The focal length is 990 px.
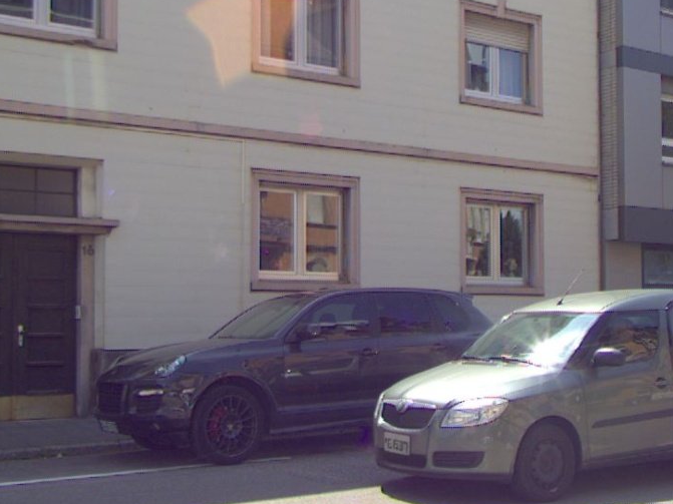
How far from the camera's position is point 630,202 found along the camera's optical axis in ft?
59.1

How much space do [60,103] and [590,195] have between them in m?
9.81

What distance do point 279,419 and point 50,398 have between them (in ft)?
14.2

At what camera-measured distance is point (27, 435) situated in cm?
1085

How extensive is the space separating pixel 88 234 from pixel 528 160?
7883 millimetres

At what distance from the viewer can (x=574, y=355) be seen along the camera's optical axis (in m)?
8.02

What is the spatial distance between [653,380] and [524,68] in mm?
10317

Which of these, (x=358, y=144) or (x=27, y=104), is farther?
(x=358, y=144)

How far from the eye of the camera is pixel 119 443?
34.7ft

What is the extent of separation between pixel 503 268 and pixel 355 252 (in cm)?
555

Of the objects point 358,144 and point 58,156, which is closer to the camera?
point 58,156

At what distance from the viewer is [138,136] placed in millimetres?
13315

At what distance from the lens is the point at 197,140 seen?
13.8m

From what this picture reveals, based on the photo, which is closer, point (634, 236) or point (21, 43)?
point (21, 43)

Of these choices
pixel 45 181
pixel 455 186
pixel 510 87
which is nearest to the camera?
pixel 45 181

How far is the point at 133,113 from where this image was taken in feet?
43.4

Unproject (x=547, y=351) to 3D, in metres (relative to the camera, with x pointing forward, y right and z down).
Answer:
(8.27, 1.77, 0.80)

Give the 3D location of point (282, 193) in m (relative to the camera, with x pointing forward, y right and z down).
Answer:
(17.80, -0.97, -0.99)

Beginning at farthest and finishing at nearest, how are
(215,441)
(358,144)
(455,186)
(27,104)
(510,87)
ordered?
(510,87) > (455,186) > (358,144) > (27,104) > (215,441)

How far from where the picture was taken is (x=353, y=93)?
15.3 m

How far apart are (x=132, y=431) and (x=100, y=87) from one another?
15.7 ft

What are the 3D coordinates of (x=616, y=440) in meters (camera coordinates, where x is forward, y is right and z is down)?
(7.81, 2.22, 1.44)

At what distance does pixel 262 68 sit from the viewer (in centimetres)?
1442
